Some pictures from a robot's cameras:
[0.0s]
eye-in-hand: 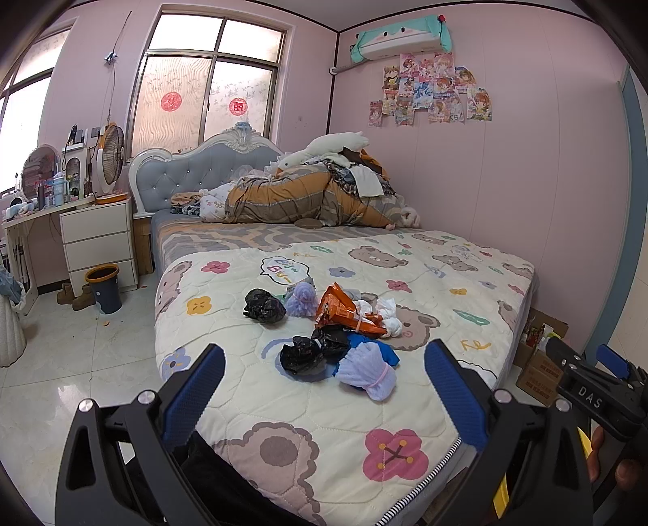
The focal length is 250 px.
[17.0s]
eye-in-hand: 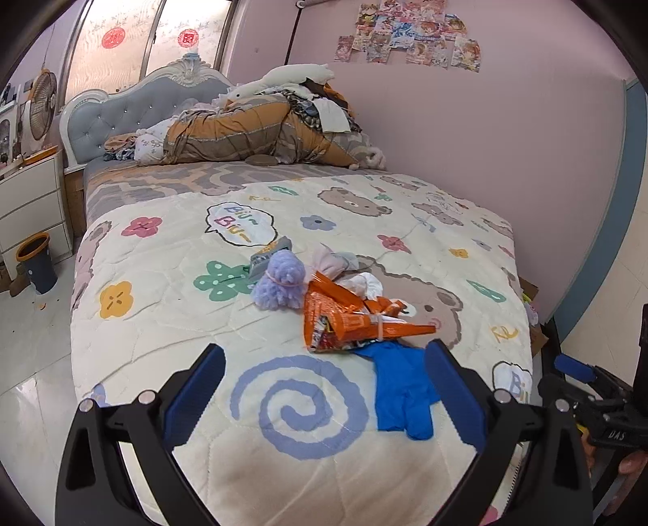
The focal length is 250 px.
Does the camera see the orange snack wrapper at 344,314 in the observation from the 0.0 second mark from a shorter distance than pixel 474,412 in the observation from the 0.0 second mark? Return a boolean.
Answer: False
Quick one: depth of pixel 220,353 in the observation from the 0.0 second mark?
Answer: Pixel 220,353 in the observation from the 0.0 second mark appears at a camera distance of 10.6 centimetres.
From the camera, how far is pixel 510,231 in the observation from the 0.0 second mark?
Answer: Looking through the camera, pixel 510,231 in the observation from the 0.0 second mark is about 135.6 centimetres away.
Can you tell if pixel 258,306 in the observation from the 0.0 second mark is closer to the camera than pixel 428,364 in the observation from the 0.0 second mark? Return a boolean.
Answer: False
